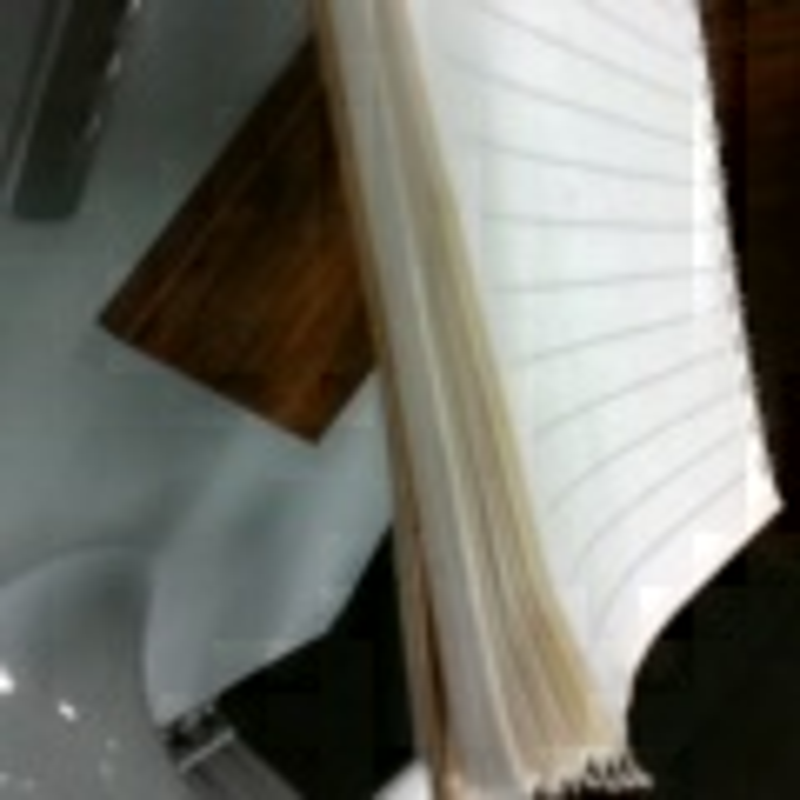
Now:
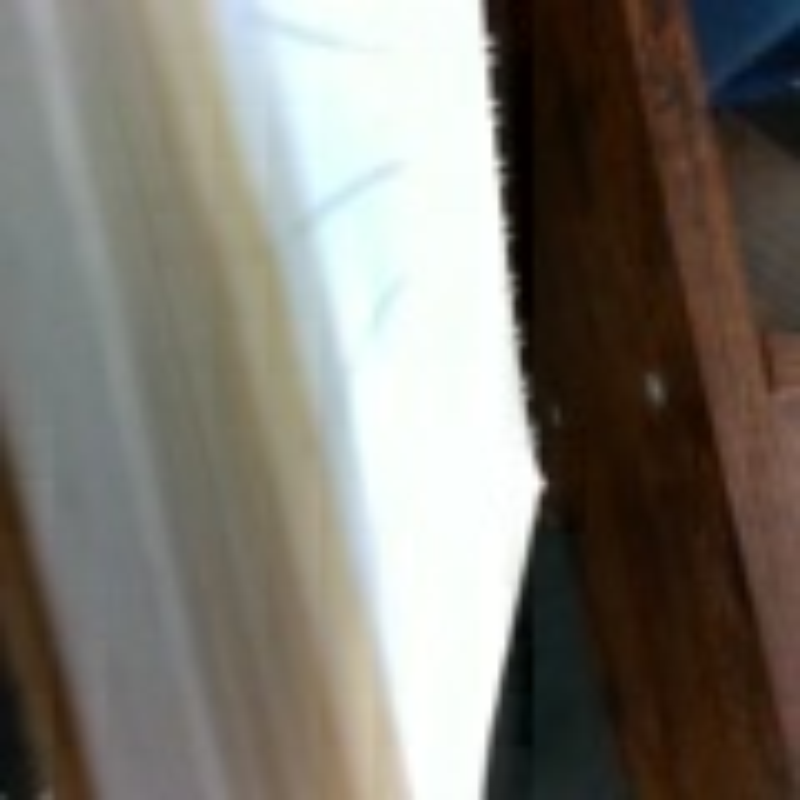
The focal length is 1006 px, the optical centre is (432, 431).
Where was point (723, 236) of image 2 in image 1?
out of view
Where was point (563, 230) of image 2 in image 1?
out of view
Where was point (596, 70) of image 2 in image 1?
out of view
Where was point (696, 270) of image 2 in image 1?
out of view
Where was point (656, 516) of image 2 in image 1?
out of view
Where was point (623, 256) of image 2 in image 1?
out of view
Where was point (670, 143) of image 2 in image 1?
out of view
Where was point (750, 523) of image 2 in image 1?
out of view
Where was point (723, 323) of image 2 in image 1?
out of view
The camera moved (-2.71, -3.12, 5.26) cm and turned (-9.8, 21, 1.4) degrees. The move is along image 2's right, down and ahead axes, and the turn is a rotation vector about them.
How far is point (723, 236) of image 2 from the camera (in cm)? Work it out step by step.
Match in image 1: out of view, so can't triangulate
Depth: about 19.6 cm
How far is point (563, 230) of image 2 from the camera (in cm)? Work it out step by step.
Match in image 1: out of view, so can't triangulate
Depth: about 26.8 cm
